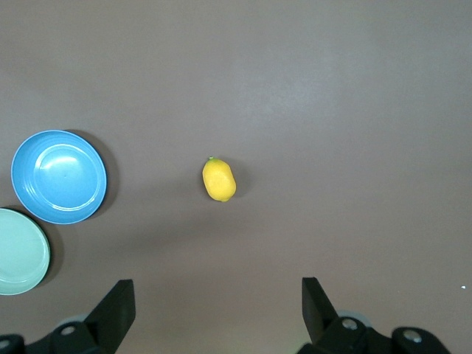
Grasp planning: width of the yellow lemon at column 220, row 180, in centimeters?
Around 6.1 cm, I'd say.
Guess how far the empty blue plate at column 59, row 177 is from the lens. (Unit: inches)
About 23.5 in.
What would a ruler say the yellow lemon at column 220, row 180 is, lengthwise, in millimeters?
I'd put the yellow lemon at column 220, row 180 at 92 mm.
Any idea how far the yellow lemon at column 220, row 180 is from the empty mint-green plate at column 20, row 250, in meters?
0.472 m or so.
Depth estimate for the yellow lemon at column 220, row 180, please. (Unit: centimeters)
That's 54.3 cm.
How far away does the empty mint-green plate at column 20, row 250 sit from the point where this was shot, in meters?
The depth is 0.616 m.
